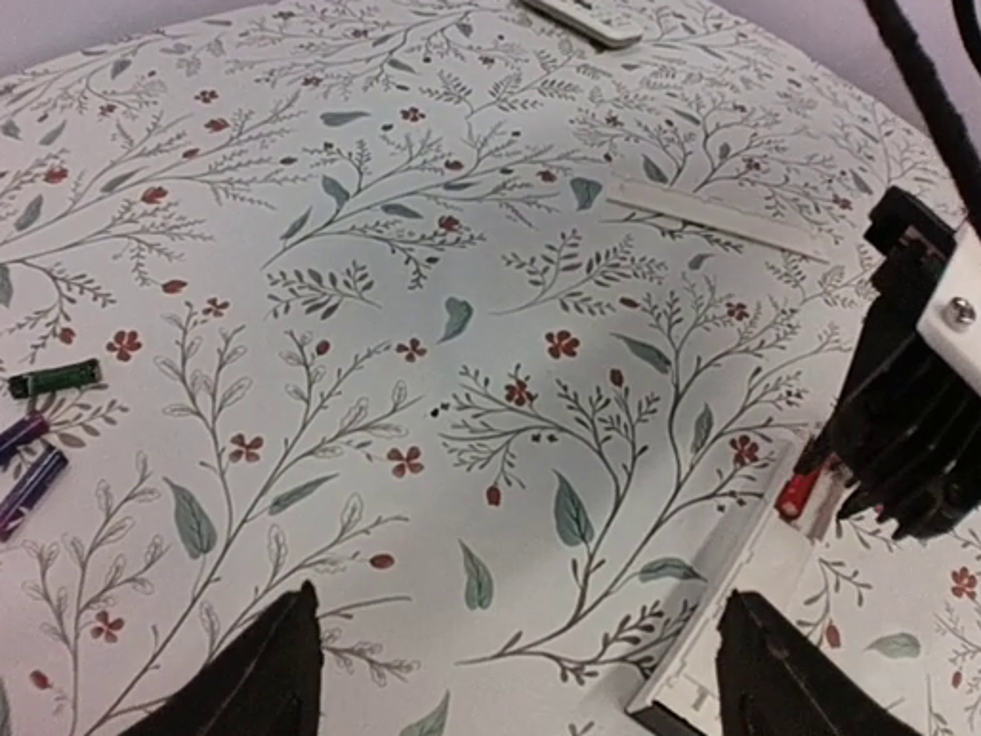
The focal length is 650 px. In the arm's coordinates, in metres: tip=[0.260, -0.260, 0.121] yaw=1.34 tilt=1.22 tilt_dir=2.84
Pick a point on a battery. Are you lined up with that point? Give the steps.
Battery: at (81, 374)
Spot straight below the gripper: (447, 717)
Offset right in the image ≈ -0.162 m
Offset up in the image ≈ 0.108 m
Image right, in the arm's axes = (cos(yaw), sin(yaw)) = (cos(1.34), sin(1.34)) = (0.229, 0.973)
Image up, in the arm's axes = (-sin(yaw), cos(yaw)) = (-0.973, 0.229)
Move = offset right × image right + offset up × image up = -0.162 × (0.229, 0.973) + 0.108 × (-0.973, 0.229) = (-0.142, -0.133) m
New position = tip + move = (0.260, -0.260) + (-0.142, -0.133) = (0.118, -0.393) m
Length of the move = √((-0.142)² + (-0.133)²) = 0.195 m
Lined up (within 0.02 m)? 0.195 ≥ 0.02, so no
